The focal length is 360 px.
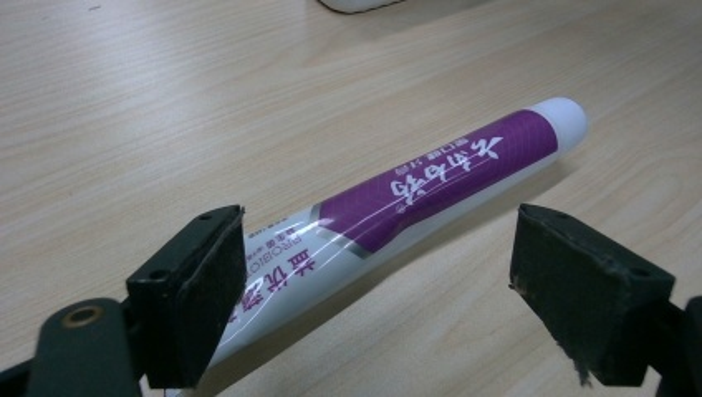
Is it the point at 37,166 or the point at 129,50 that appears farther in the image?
the point at 129,50

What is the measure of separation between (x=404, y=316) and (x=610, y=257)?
3.15 inches

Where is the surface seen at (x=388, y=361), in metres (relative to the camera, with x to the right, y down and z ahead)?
(0.013, 0.056, 0.123)

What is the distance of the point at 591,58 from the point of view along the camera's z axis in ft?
0.81

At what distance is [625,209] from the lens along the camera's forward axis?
0.550ft

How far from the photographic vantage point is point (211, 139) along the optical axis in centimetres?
18.5

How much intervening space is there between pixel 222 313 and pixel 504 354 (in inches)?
3.87

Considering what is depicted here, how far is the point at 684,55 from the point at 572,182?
0.584 ft

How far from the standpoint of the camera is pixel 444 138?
192 mm

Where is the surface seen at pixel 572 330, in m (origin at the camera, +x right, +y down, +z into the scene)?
(0.045, 0.027, 0.072)

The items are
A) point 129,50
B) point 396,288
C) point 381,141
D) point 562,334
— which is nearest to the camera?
point 562,334

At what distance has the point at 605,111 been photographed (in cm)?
21.2

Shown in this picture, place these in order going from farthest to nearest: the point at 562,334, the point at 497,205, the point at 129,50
the point at 129,50, the point at 497,205, the point at 562,334

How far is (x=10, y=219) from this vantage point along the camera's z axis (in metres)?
0.15

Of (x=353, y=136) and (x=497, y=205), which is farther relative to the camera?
(x=353, y=136)

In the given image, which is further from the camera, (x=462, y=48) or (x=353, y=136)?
(x=462, y=48)

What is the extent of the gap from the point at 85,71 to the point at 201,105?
3.21 inches

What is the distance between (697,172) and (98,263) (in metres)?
0.28

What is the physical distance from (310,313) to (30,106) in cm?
19.5

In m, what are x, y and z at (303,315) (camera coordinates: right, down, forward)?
(-0.017, 0.043, 0.132)

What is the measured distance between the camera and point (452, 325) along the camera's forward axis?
132mm

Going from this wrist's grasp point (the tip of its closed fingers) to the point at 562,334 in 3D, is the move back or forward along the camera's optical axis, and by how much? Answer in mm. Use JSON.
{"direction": "back", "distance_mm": 38}

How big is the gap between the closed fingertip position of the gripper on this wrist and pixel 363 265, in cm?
2.4

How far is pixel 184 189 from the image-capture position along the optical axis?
164 mm

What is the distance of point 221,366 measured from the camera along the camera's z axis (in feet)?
0.39

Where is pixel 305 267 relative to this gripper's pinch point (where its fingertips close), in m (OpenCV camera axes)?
(-0.025, 0.016, 0.010)

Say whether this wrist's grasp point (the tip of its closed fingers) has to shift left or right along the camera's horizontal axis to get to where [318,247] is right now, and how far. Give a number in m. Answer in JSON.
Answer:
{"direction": "left", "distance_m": 0.021}
